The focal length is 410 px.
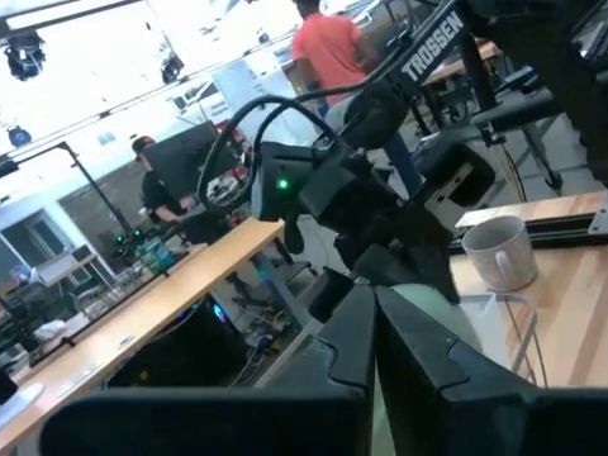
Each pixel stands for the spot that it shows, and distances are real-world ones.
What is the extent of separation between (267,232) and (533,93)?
1466 millimetres

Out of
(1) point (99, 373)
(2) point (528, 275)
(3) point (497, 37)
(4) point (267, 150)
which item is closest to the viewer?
(4) point (267, 150)

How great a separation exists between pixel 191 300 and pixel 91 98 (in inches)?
122.59

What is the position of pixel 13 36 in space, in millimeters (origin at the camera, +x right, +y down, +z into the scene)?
(-1604, -1063, 2399)

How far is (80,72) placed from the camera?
4.019m

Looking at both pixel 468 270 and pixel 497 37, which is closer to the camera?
pixel 497 37

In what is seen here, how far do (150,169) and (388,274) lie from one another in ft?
9.754

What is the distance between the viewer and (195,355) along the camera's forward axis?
2.466m

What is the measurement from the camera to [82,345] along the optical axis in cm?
208.8

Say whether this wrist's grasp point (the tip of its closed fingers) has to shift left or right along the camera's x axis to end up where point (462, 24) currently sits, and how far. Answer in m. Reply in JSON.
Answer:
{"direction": "right", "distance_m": 0.147}

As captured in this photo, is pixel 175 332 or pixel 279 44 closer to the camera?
pixel 175 332

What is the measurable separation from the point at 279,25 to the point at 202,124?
255.1cm

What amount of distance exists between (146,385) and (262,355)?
2.482ft

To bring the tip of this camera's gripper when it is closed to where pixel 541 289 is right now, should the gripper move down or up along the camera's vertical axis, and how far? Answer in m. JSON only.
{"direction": "down", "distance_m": 0.074}

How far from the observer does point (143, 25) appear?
4.244 meters

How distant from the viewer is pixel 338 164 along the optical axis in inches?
12.58

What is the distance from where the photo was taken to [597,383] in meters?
0.423

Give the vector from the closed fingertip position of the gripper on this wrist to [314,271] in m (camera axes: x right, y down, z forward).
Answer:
(0.075, 0.339, 3.272)

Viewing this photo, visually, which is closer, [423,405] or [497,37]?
[423,405]

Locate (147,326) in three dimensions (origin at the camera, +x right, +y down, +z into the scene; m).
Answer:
(-0.676, 0.427, 1.832)

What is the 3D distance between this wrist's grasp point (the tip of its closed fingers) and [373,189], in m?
0.228

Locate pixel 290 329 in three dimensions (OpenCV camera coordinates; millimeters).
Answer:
(-84, 678, 2737)

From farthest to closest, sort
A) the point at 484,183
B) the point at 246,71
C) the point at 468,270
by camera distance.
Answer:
the point at 246,71 > the point at 468,270 > the point at 484,183

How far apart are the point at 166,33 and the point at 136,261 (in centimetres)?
280.4

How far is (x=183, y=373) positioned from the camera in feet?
7.764

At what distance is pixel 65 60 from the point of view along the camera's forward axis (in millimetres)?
3933

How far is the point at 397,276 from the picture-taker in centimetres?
30.9
